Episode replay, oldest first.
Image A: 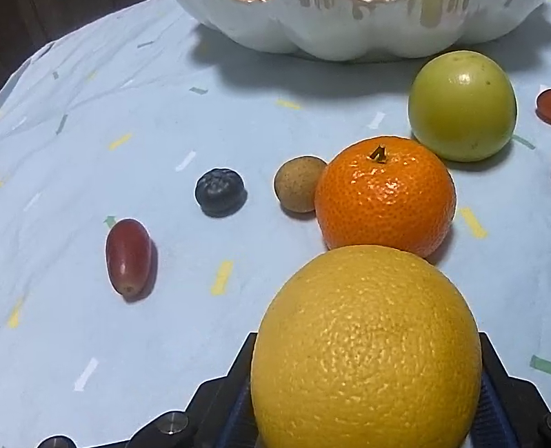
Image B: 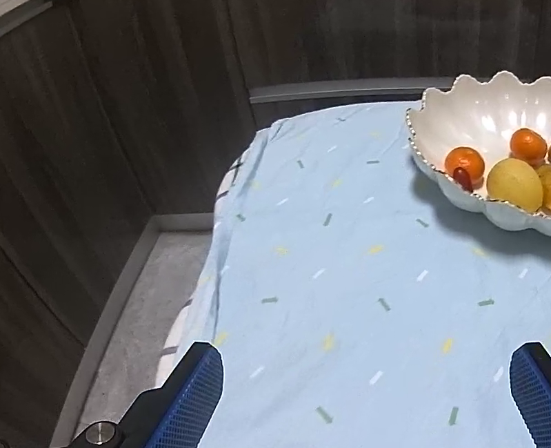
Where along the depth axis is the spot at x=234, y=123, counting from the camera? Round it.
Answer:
Roughly 94 centimetres.
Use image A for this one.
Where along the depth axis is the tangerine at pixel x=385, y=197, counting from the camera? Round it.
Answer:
Roughly 12 centimetres.
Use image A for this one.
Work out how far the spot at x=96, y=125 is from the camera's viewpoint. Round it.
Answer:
Roughly 25 centimetres.
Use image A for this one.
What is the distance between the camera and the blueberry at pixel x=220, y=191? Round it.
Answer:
Roughly 17 centimetres.
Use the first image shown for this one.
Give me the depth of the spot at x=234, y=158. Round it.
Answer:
Roughly 20 centimetres.
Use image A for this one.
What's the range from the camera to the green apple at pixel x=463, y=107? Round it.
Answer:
Roughly 15 centimetres.
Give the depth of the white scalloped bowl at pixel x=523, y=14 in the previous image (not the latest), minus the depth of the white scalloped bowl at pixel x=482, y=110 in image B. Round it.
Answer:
-31 centimetres.
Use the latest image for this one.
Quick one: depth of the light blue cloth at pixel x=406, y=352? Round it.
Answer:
Roughly 32 centimetres.
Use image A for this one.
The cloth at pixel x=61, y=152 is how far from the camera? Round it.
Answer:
Roughly 24 centimetres.
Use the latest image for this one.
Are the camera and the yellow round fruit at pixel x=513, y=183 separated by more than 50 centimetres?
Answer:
Nope.
